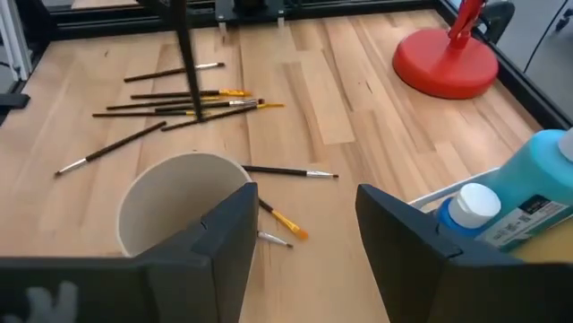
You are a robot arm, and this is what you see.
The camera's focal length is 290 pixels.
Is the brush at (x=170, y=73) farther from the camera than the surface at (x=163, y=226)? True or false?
true
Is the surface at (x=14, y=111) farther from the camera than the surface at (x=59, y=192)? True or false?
true
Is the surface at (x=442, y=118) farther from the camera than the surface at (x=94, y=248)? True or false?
true
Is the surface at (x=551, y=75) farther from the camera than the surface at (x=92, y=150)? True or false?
true
